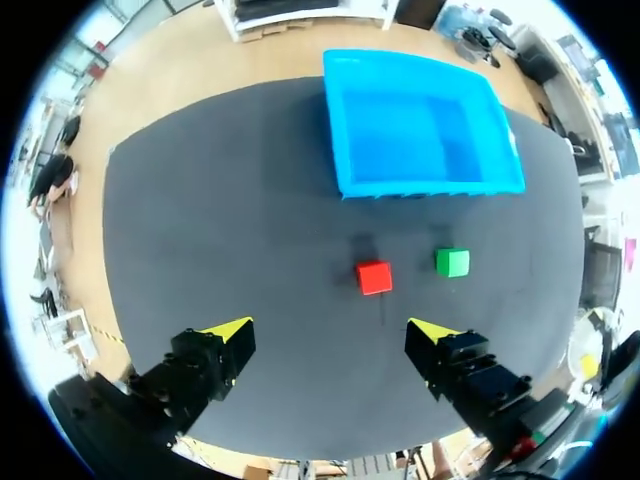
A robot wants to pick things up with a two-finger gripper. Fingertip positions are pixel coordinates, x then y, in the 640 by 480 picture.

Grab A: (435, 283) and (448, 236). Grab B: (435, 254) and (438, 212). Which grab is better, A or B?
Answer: A

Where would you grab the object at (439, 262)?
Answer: [[447, 281], [449, 240]]

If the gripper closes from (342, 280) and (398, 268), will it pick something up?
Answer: Yes

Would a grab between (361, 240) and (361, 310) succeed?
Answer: Yes

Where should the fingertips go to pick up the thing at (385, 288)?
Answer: [[347, 280], [394, 270]]

